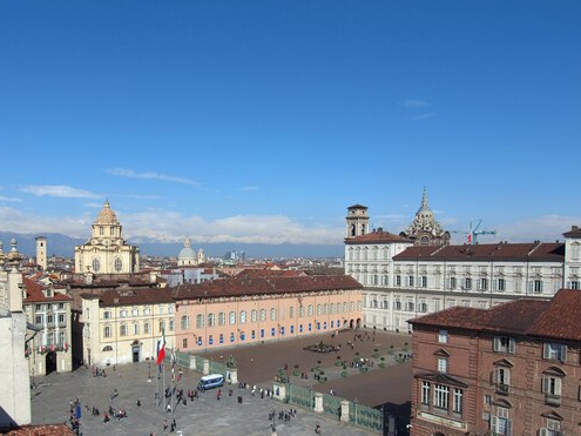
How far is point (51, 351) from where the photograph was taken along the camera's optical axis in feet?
173

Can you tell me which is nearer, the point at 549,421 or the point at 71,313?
the point at 549,421

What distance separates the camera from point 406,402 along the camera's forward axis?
44.1 meters

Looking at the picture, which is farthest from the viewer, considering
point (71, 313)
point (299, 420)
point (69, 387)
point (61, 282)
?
point (61, 282)

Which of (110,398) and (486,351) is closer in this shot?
(486,351)

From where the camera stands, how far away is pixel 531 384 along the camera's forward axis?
95.4 feet

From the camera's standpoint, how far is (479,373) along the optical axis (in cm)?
3081

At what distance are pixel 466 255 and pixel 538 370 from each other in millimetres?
47630

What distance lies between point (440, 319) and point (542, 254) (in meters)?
40.7

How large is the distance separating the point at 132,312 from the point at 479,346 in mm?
38794

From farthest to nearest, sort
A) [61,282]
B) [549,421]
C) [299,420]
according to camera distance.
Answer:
[61,282] → [299,420] → [549,421]

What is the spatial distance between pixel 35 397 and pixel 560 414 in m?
37.9

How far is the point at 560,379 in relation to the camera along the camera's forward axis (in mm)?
28115

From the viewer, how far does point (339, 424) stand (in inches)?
1523

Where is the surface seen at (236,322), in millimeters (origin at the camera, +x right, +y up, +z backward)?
(-6849, -13215, -69415)

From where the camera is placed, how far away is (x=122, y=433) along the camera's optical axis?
119ft

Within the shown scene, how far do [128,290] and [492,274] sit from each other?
149 ft

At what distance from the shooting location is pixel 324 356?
208ft

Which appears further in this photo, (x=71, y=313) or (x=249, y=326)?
(x=249, y=326)

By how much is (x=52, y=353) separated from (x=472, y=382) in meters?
40.8

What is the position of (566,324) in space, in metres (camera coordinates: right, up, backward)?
(13.91, -5.40, -28.68)

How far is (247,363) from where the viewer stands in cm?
5895

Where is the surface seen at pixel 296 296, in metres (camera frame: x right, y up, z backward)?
(0.77, -10.88, -76.34)
